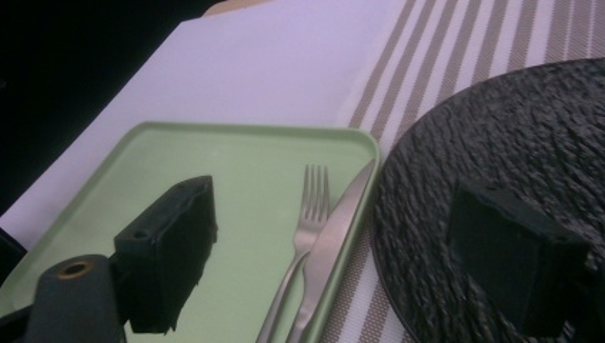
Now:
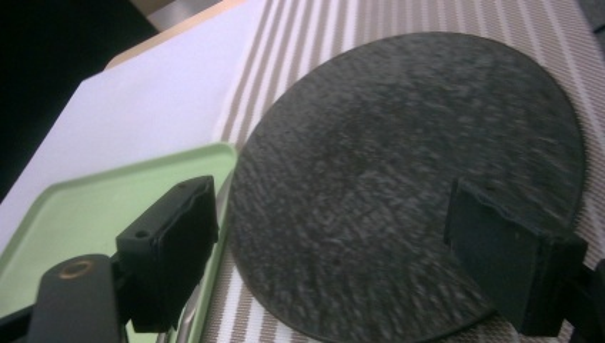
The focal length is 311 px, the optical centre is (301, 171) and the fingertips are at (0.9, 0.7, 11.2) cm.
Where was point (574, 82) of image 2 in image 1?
out of view
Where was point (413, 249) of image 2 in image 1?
out of view
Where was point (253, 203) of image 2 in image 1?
[404, 216]
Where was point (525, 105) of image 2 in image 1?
out of view
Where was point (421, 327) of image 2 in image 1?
out of view
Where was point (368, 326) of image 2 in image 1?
out of view
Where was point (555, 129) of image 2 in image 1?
out of view
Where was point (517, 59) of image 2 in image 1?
out of view
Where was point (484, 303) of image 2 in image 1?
out of view
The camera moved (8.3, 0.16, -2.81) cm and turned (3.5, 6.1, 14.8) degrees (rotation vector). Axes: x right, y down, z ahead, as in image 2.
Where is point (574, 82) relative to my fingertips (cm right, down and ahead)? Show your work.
Same point in image 1: out of view, so can't triangulate
Depth ≈ 17.3 cm
Right of the camera = (x − centre x) × depth ÷ focal length = (574 − 301) × 17.3 ÷ 311 = 15.2 cm
Down from the camera = (y − centre y) × depth ÷ focal length = (82 − 171) × 17.3 ÷ 311 = -5.0 cm
Offset = (right, down, depth) − fingertips = (15.2, -5.0, 17.3) − (0.9, 0.7, 11.2) = (14.3, -5.7, 6.1) cm
Between the fingers? no
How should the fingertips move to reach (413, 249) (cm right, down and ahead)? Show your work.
Same point in image 1: out of view, so can't triangulate
Depth ≈ 15.8 cm
Right of the camera = (x − centre x) × depth ÷ focal length = (413 − 301) × 15.8 ÷ 311 = 5.7 cm
Down from the camera = (y − centre y) × depth ÷ focal length = (249 − 171) × 15.8 ÷ 311 = 4.0 cm
Offset = (right, down, depth) − fingertips = (5.7, 4.0, 15.8) − (0.9, 0.7, 11.2) = (4.8, 3.3, 4.6) cm
Between the fingers? no
